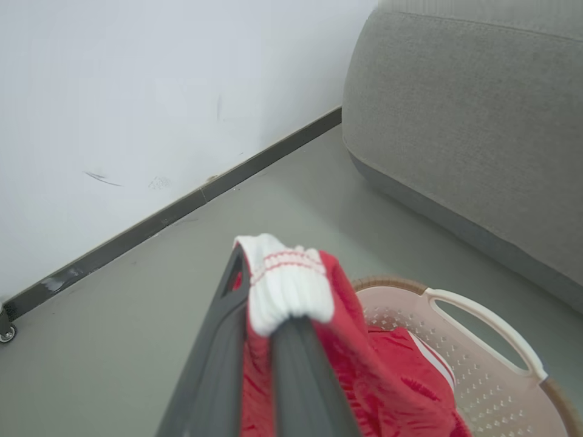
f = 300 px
lens-to-spot at pixel (339,27) distance: 69.1 cm
real distance the spot at pixel (146,303) to the spot at pixel (7,44): 45.6 cm
nearer the camera, the spot at pixel (139,332) or the spot at pixel (7,44): the spot at pixel (7,44)
the spot at pixel (406,133) / the spot at pixel (139,332) distance: 54.3 cm
estimated depth of the spot at pixel (146,303): 53.1 cm
3D dist the spot at pixel (339,27) to the spot at pixel (66,128): 60.6 cm
